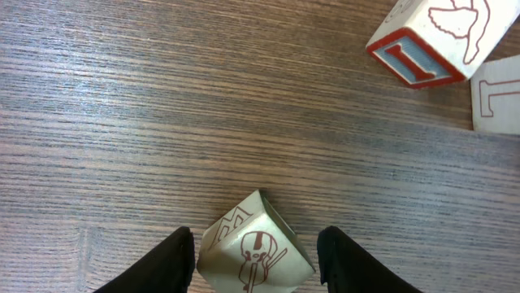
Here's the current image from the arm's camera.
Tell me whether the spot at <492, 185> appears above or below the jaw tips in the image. The spot at <492, 185> appears above the jaw tips in the image.
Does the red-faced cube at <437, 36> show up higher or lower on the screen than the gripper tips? In the picture, the red-faced cube at <437, 36> appears higher than the gripper tips.
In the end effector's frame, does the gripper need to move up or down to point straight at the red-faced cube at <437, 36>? Shift up.
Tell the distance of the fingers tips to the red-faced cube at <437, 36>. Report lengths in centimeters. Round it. approx 9 cm
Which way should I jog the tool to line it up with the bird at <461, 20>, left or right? It's right for the bird at <461, 20>.
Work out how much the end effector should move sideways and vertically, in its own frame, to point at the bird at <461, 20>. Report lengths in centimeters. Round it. Move 7 cm to the right and 7 cm up.
